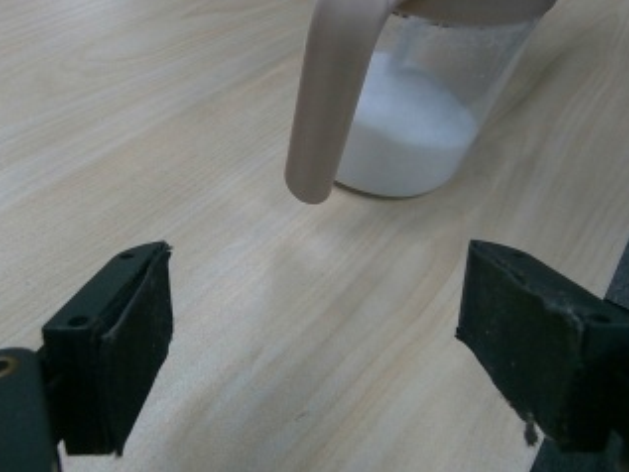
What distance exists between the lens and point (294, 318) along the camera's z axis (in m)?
0.146

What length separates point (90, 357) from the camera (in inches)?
2.42

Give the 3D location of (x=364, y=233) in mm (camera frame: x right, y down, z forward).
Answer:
(19, -1, 173)

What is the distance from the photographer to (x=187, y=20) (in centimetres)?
25.4

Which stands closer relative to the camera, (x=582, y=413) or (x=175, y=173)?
(x=582, y=413)

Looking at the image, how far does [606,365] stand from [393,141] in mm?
111

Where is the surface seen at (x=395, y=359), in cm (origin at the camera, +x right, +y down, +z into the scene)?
(2.6, 4.0, 14.2)

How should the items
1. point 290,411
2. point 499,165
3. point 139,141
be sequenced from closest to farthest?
point 290,411, point 139,141, point 499,165

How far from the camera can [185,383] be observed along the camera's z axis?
0.414 ft

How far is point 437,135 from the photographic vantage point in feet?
0.530

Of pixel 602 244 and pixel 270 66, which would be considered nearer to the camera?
pixel 602 244

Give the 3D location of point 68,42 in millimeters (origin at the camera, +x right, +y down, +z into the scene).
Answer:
(-135, -106, 223)

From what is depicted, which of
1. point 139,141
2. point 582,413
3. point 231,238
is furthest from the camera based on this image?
point 139,141

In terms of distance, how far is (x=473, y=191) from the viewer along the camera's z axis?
0.645 ft

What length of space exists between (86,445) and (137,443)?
57 millimetres

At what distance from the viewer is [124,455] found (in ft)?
0.369

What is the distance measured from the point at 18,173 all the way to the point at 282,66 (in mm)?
143

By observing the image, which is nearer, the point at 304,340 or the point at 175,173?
the point at 304,340

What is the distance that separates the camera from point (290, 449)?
120 millimetres

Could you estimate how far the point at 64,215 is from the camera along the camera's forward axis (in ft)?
0.511

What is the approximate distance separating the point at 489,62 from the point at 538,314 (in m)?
0.096

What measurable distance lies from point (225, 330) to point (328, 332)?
1.35 inches

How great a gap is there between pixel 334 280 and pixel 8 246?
117 mm
